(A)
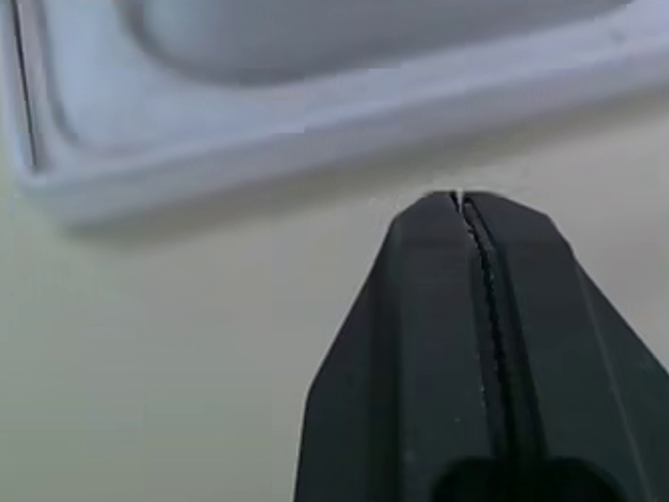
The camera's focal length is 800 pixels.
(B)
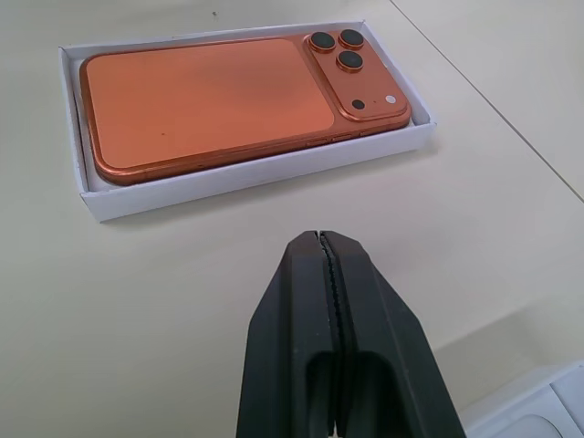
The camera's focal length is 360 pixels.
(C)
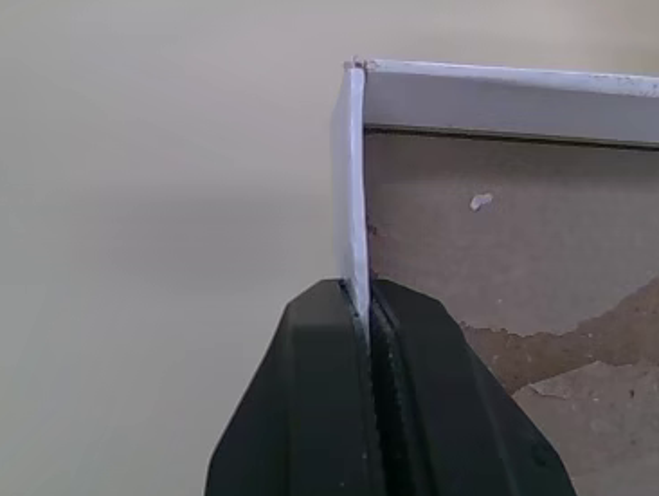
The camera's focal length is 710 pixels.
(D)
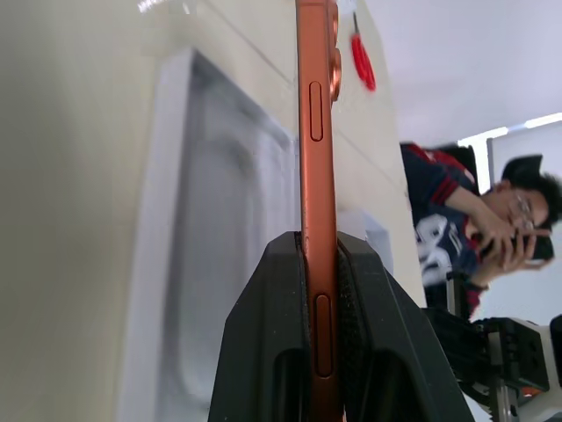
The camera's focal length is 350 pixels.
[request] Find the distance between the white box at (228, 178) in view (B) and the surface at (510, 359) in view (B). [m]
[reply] about 0.153 meters
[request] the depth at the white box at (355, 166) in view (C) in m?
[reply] about 0.091 meters
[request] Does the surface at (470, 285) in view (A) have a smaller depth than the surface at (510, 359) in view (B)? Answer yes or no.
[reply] yes
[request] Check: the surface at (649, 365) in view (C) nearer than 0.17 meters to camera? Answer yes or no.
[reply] yes
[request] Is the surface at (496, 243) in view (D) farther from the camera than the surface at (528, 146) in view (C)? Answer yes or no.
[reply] yes
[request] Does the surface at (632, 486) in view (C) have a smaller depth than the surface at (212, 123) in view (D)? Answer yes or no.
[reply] yes
